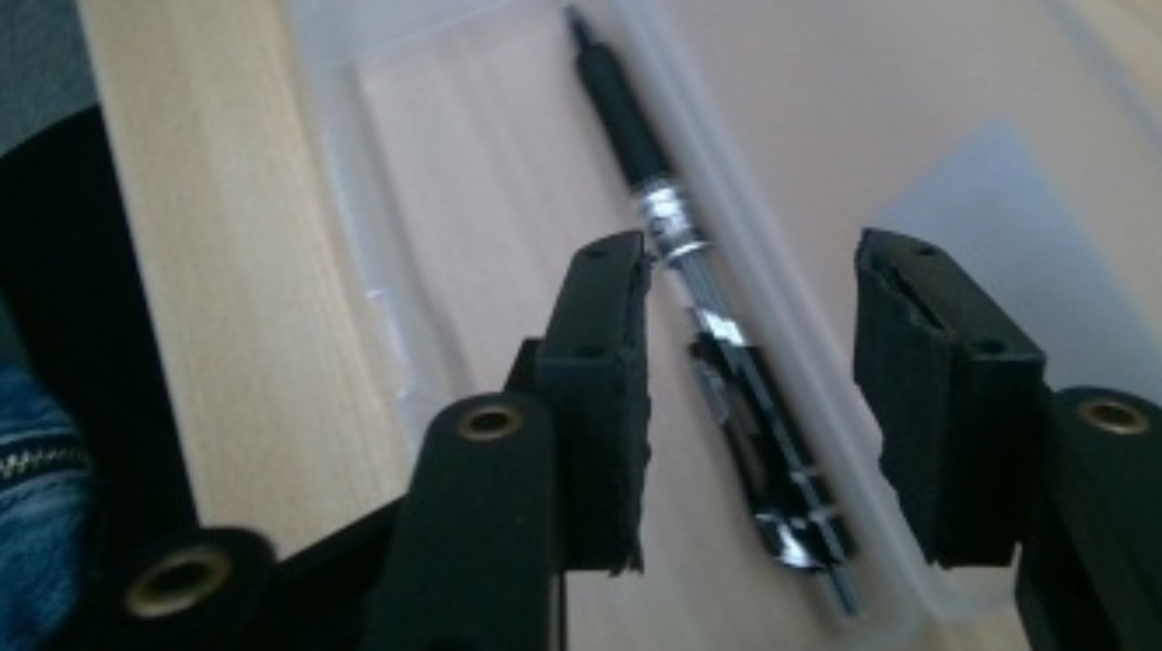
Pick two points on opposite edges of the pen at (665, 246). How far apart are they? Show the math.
True size ≈ 12.5 cm
Opposite edges: (574, 60), (824, 573)
Size in the image = √((824 − 574)² + (573 − 60)²) = 571 px
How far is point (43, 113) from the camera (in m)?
0.955
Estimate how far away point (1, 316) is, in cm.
23.0
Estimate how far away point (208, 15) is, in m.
0.199
